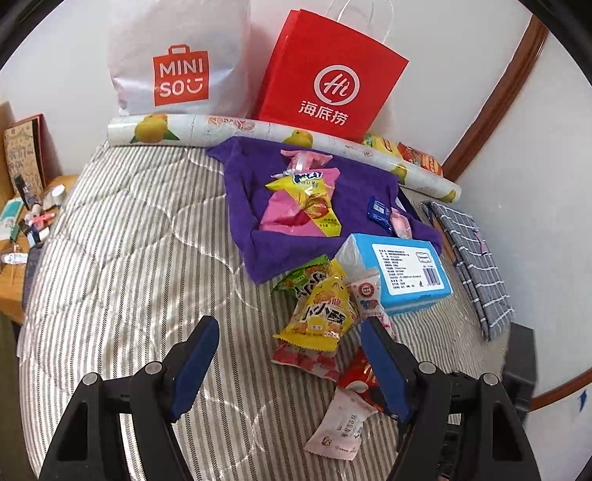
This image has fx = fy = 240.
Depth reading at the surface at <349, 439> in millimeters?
157 millimetres
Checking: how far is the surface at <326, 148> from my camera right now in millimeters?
412 millimetres
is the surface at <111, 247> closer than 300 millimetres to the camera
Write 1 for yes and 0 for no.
1
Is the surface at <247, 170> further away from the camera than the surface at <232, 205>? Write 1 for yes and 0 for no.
1
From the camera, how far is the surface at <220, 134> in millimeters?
340 millimetres
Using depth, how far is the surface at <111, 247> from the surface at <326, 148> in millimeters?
373 millimetres
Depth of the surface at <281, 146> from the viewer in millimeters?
382 millimetres
